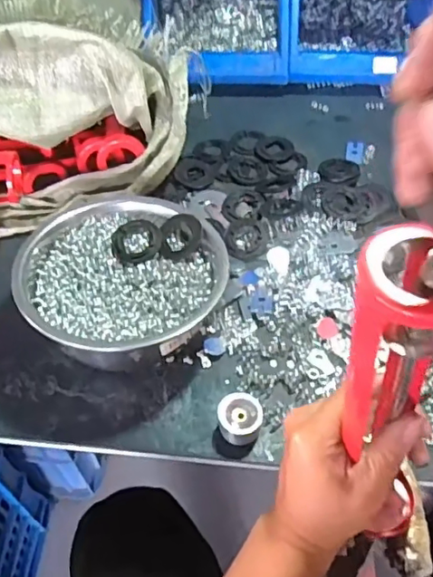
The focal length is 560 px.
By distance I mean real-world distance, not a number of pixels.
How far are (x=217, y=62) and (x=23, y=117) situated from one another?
1.037 ft

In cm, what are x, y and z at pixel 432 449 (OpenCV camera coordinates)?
(17.6, 13.2, 46.8)

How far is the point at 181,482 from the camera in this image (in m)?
1.015

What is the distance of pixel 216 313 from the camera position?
1.793 feet

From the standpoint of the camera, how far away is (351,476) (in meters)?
0.327

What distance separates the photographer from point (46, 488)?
0.980m

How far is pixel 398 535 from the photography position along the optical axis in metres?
0.397

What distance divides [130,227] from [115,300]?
7.7cm

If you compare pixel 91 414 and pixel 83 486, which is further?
pixel 83 486

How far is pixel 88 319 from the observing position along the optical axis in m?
0.498

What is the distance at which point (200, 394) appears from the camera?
504mm

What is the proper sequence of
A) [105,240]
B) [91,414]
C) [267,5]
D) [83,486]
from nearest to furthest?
1. [91,414]
2. [105,240]
3. [267,5]
4. [83,486]

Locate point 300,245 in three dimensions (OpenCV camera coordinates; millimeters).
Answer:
(88, -45, 591)

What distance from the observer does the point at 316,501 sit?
0.333 m

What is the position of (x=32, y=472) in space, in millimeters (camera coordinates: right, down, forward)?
(-308, 306, 937)

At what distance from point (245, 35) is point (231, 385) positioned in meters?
0.507

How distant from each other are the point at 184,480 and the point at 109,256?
0.605m

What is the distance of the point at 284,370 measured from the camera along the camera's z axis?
0.512 meters

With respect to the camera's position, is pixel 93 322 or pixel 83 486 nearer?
pixel 93 322

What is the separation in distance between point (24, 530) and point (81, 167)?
24.03 inches

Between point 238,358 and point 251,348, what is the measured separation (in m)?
0.016

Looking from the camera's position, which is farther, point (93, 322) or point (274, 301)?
point (274, 301)

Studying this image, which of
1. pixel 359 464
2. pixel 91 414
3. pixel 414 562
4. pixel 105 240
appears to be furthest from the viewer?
pixel 105 240
